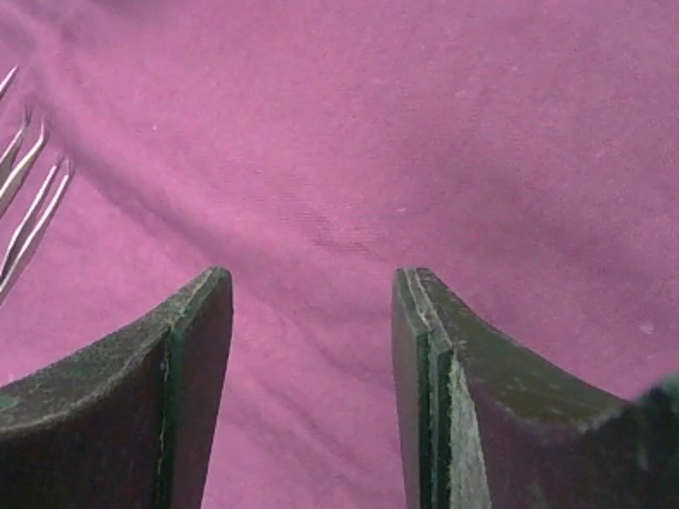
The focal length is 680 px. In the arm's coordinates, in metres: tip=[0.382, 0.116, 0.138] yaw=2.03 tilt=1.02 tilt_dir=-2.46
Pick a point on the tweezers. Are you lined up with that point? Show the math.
Tweezers: at (30, 231)
Spot straight below the gripper: (422, 274)
Gap right in the picture ≈ -0.190 m
Gap up in the picture ≈ 0.022 m
Picture right, in the arm's axes = (cos(yaw), sin(yaw)) = (cos(2.03), sin(2.03)) = (-0.443, 0.896)
Picture up, in the arm's axes = (-sin(yaw), cos(yaw)) = (-0.896, -0.443)
Move = gap right × picture right + gap up × picture up = -0.190 × (-0.443, 0.896) + 0.022 × (-0.896, -0.443) = (0.064, -0.180) m
Goal = tip + move = (0.382, 0.116) + (0.064, -0.180) = (0.446, -0.064) m
Distance to move = √(0.064² + (-0.180)²) = 0.191 m
Lined up (within 0.02 m)? 0.191 ≥ 0.02, so no
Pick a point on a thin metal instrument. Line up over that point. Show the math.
Thin metal instrument: at (11, 171)
Spot straight below the gripper: (422, 274)
Gap right in the picture ≈ -0.201 m
Gap up in the picture ≈ 0.051 m
Picture right, in the arm's axes = (cos(yaw), sin(yaw)) = (cos(2.03), sin(2.03)) = (-0.443, 0.896)
Picture up, in the arm's axes = (-sin(yaw), cos(yaw)) = (-0.896, -0.443)
Move = gap right × picture right + gap up × picture up = -0.201 × (-0.443, 0.896) + 0.051 × (-0.896, -0.443) = (0.043, -0.203) m
Goal = tip + move = (0.382, 0.116) + (0.043, -0.203) = (0.425, -0.087) m
Distance to move = √(0.043² + (-0.203)²) = 0.208 m
Already lined up (within 0.02 m)? 0.208 ≥ 0.02, so no
